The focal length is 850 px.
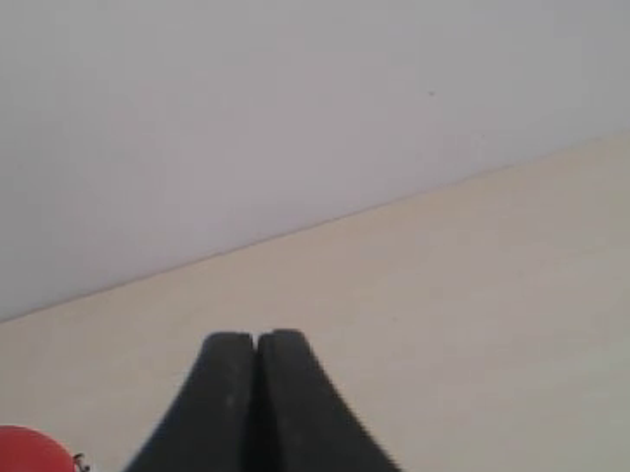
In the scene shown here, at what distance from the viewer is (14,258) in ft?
2.321

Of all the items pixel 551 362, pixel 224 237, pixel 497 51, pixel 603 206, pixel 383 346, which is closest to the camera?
pixel 551 362

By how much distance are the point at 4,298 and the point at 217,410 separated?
68.1cm

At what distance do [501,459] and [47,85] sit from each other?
425mm

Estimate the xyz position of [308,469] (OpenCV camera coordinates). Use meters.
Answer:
(-0.001, 0.022, 0.084)

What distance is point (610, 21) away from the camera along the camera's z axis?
0.649 m

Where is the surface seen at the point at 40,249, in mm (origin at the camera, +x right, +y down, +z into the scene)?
(-230, 12, 705)

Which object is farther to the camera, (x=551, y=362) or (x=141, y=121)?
(x=141, y=121)

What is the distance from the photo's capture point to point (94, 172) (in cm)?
67.5

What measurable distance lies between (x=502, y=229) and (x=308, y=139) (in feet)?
0.540

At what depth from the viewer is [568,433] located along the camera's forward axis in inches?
16.68

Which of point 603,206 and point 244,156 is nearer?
point 603,206

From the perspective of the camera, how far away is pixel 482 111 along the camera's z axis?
67.5 centimetres

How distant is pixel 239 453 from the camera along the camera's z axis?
0.088 metres

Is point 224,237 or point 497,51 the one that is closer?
point 497,51

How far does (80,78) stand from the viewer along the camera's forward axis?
25.12 inches

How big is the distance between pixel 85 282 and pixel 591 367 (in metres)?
0.427

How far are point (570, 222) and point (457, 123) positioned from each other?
0.129 meters

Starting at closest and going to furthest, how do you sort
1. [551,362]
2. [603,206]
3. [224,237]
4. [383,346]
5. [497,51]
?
[551,362] → [383,346] → [603,206] → [497,51] → [224,237]

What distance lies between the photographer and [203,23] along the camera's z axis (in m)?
0.624

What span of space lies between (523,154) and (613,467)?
1.127 ft

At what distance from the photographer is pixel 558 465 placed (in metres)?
0.407

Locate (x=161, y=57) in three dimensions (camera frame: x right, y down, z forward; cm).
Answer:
(-11.6, -13.6, 63.5)
